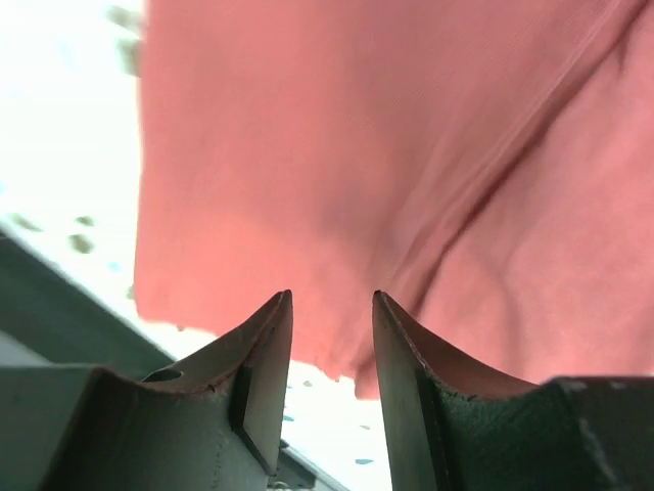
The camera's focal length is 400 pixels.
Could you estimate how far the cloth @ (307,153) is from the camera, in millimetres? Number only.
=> 165
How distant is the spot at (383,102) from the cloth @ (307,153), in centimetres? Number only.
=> 3.7
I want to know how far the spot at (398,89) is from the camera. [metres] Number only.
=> 0.142
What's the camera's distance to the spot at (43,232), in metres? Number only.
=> 0.224
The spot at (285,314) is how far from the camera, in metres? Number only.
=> 0.126
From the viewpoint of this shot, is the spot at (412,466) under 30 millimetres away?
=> No.
